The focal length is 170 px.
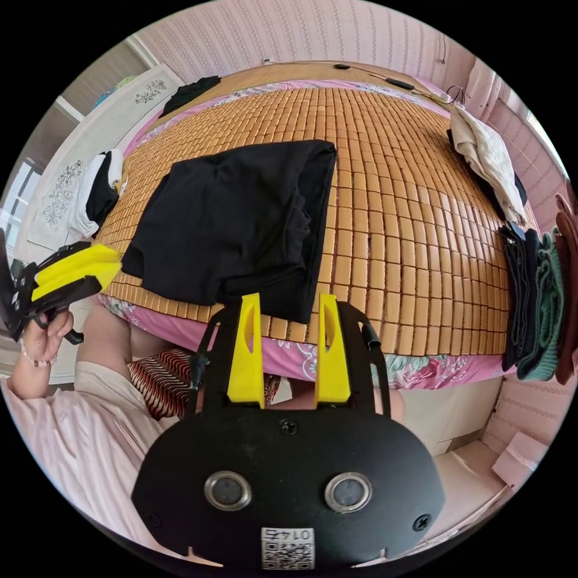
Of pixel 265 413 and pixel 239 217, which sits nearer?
pixel 265 413

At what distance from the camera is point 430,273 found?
0.641ft

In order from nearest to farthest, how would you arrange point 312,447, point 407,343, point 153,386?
point 312,447 → point 407,343 → point 153,386

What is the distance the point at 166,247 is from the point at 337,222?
297 millimetres

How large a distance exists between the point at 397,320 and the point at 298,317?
132mm

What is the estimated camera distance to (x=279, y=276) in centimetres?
21.2

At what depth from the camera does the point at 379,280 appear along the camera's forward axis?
0.21 m

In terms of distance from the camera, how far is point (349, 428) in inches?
1.67

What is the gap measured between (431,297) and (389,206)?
15.0 cm

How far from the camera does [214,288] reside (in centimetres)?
22.0

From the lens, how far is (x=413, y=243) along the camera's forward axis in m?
0.20

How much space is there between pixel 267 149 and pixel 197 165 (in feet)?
0.56

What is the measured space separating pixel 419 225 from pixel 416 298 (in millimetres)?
116

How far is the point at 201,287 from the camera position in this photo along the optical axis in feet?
0.74

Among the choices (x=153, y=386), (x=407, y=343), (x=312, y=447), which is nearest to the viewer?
(x=312, y=447)

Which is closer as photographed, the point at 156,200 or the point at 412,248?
the point at 412,248

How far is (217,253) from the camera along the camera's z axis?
0.23 meters

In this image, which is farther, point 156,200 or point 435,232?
point 156,200

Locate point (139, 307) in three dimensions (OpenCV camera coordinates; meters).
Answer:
(-0.321, 0.026, 0.274)

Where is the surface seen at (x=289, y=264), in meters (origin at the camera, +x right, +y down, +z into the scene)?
(-0.001, -0.038, 0.204)

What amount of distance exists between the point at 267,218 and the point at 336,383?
0.21 meters

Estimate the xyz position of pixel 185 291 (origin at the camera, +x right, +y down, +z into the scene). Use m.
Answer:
(-0.162, -0.006, 0.233)

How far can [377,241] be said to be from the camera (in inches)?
8.41
